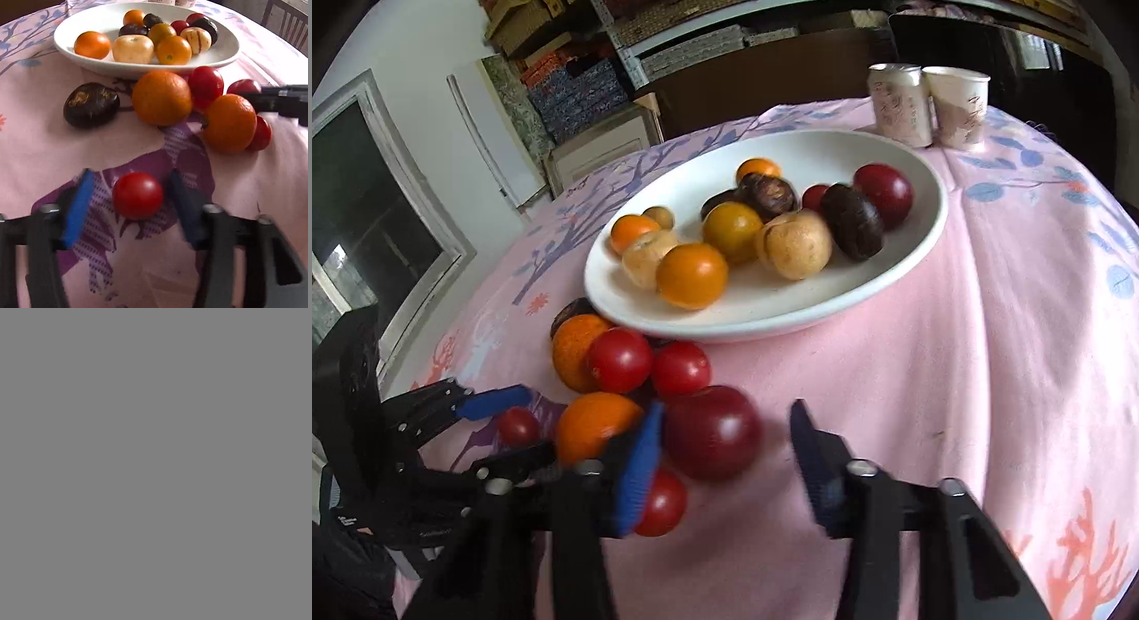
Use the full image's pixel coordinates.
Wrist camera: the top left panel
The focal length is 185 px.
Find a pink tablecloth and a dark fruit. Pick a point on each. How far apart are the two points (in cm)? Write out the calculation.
Pink tablecloth: pixel (18, 146), depth ≈ 13.9 cm
Dark fruit: pixel (90, 109), depth ≈ 14.0 cm
Offset across the image ≈ 7.3 cm
Depth offset = 14.0 − 13.9 = 0.1 cm
Distance = √(offset across the image² + depth offset²) = √(7.3² + 0.1²) = 7.3 cm
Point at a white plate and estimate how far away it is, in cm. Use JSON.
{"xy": [222, 50], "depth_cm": 21.3}
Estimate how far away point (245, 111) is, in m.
0.11
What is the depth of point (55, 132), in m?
0.15
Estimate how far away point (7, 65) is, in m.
0.22
